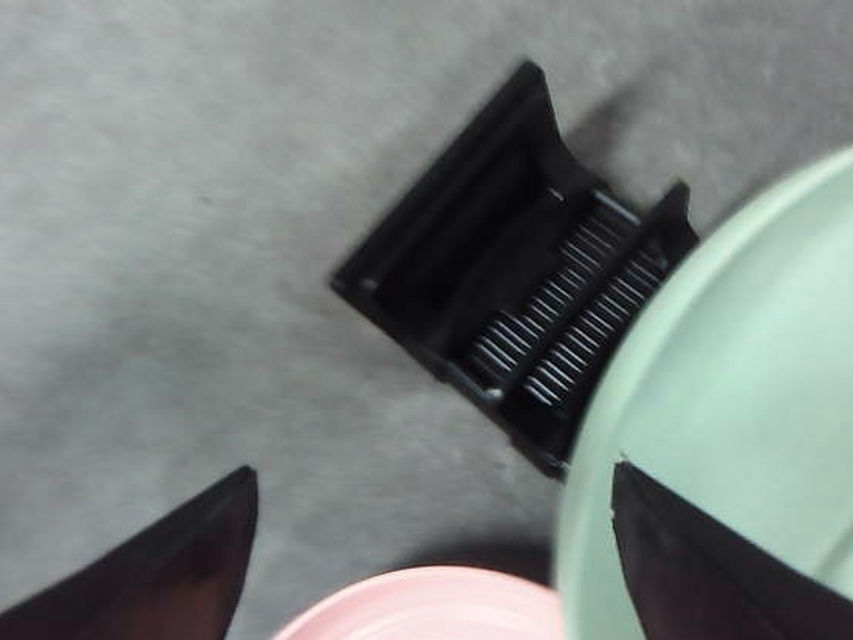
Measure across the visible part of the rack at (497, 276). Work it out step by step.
Actual size ≈ 11.2 cm
Edge pixels: (443, 380), (609, 188)
Apparent size = √((609 - 443)² + (380 - 188)²) = 254 px
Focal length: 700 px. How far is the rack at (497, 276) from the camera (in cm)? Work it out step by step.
Depth = focal length · actual size / apparent size = 700 · 11.2 / 254 = 30.9 cm
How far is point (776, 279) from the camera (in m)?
0.188
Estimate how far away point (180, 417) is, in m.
0.350
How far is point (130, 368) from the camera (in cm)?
36.3
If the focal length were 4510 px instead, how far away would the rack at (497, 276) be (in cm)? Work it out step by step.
Depth = focal length · actual size / apparent size = 4510 · 11.2 / 254 = 198.9 cm
